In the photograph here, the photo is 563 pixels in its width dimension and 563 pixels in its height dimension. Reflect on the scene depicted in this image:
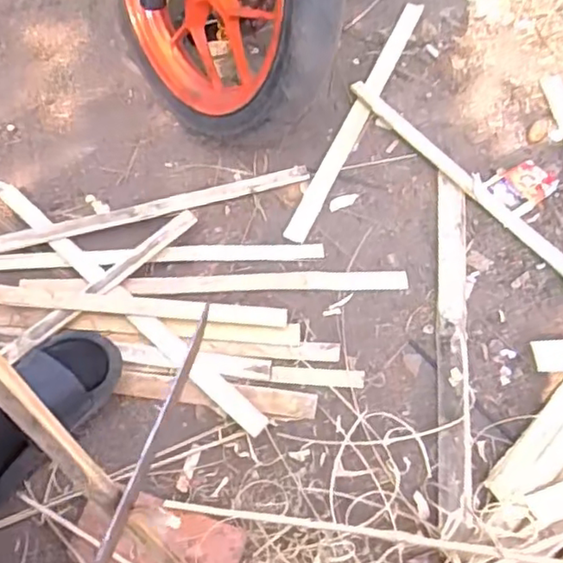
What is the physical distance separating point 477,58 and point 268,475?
2.651 ft

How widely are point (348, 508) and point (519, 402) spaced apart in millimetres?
248

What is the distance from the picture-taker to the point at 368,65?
3.605 ft

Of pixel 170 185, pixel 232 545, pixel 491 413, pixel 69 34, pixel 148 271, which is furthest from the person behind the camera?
pixel 69 34

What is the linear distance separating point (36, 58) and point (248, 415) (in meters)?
0.762

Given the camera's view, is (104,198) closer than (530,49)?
Yes

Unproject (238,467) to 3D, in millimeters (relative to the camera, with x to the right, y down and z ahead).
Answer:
(-50, 217, 738)

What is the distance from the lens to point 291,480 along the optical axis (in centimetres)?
72.5

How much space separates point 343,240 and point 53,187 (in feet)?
1.453

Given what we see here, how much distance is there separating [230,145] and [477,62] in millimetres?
473

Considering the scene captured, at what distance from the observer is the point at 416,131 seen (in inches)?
39.75

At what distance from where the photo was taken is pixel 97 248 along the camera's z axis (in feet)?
2.878

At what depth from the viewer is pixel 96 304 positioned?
0.809 meters

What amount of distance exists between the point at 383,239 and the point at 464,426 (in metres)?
0.284

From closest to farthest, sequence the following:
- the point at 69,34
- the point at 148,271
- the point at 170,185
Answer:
1. the point at 148,271
2. the point at 170,185
3. the point at 69,34

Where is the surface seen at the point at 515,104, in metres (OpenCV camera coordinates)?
(0.393, -0.296, 1.052)

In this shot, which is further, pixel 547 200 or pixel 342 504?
pixel 547 200

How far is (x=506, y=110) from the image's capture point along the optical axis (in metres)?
1.043

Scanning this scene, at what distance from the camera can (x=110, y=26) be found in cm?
111.5

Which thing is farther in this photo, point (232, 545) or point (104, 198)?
point (104, 198)

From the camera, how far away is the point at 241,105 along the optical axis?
2.877ft

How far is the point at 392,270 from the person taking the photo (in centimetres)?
87.2

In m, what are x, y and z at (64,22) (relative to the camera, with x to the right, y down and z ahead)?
(-0.400, -0.476, 1.140)
